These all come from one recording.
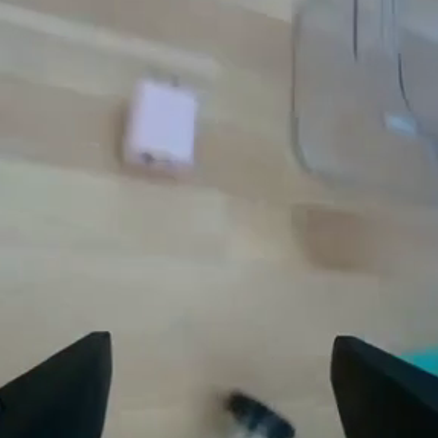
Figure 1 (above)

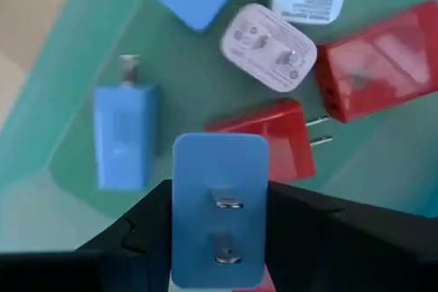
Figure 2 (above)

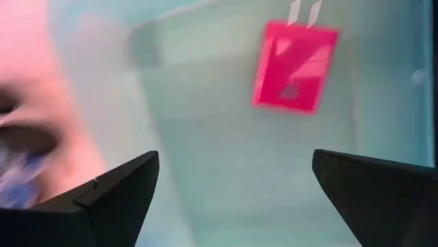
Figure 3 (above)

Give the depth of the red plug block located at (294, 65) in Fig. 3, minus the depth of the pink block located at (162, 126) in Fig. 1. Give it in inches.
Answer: -5.9 in.
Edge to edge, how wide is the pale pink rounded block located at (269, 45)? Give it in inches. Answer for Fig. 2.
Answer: 1.1 in.
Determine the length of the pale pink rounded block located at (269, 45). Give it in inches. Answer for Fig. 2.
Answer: 1.7 in.
